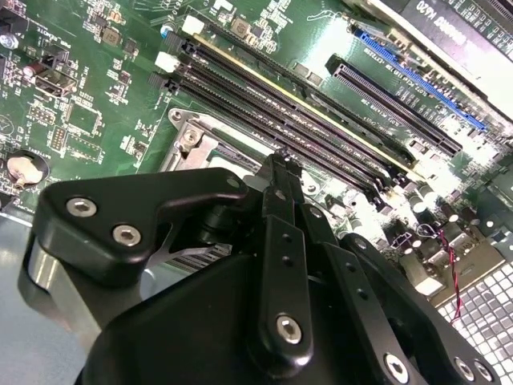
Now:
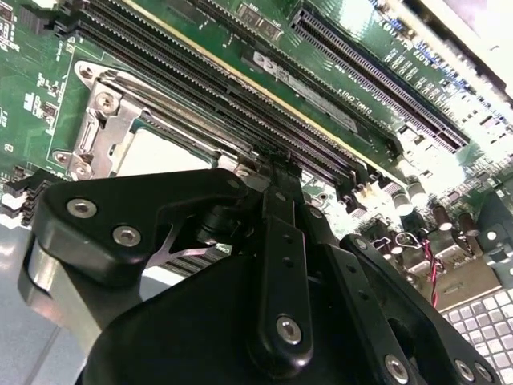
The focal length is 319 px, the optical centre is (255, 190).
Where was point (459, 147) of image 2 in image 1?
[456, 152]
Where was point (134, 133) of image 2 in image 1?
[209, 161]
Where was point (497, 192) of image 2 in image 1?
[488, 187]
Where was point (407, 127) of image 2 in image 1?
[415, 142]
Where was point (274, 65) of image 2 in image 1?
[320, 102]
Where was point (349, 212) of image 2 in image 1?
[378, 210]
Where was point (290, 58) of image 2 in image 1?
[329, 97]
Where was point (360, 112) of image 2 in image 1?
[380, 133]
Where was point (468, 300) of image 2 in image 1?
[481, 277]
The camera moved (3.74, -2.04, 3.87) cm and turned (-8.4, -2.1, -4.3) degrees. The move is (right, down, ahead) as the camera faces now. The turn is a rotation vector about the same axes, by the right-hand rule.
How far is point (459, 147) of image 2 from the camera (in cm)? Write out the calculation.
Same point in image 1: (456, 152)
Lens distortion: small
Without the rotation = (456, 152) rotated by (8.4, 2.1, 4.3) degrees = (482, 118)
Parallax in y = 118 - 147 = -29 px
Pixels from centre = 118 - 190 = -72 px
Depth = (focal length * move down - pixels from centre * move ahead) / parallax = (319 * (-2.04) - (-72) * 3.87) / (-29) = (-650.76 - (-278.64)) / (-29) = -372.12 / (-29) = 12.8 cm
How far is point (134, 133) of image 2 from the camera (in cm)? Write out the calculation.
Same point in image 1: (209, 161)
Lens distortion: small
Without the rotation = (209, 161) rotated by (8.4, 2.1, 4.3) degrees = (224, 110)
Parallax in x = 224 - 134 = 90 px
Pixels from centre = 224 - 255 = -31 px
Depth = (focal length * move right - pixels from centre * move ahead) / parallax = (319 * 3.74 - (-31) * 3.87) / 90 = (1193.06 - (-119.97)) / 90 = 1313.03 / 90 = 14.6 cm
